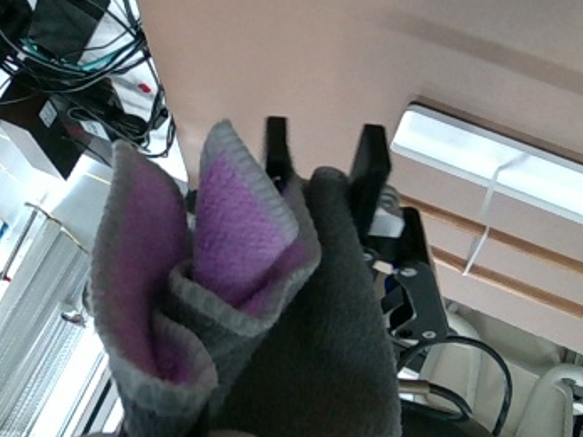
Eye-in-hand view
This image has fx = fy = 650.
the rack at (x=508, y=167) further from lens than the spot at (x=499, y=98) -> Yep
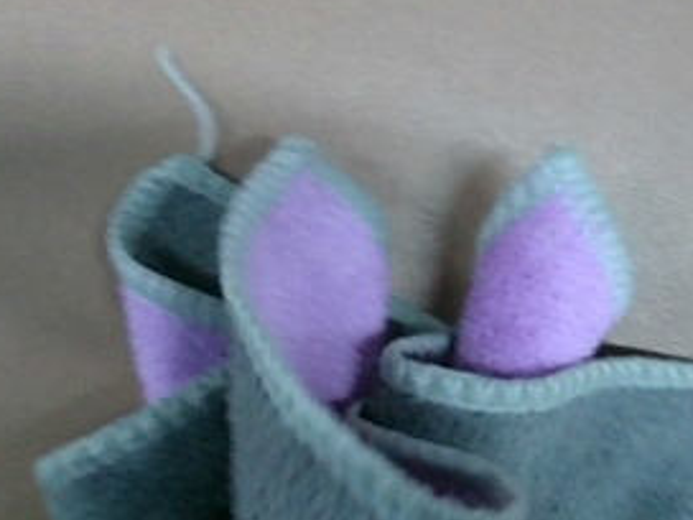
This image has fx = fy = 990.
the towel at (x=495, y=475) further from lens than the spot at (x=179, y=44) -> Nope
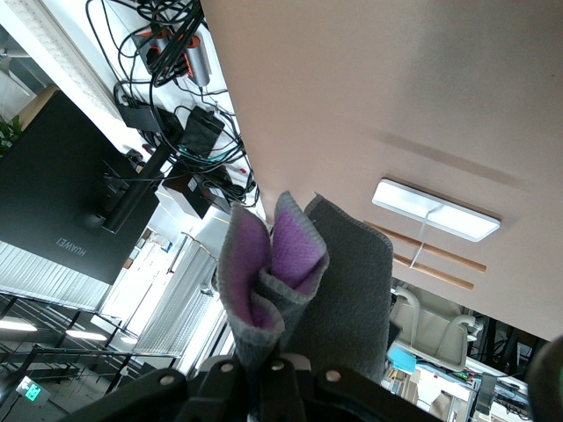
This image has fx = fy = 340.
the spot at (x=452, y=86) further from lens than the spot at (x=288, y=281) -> Yep
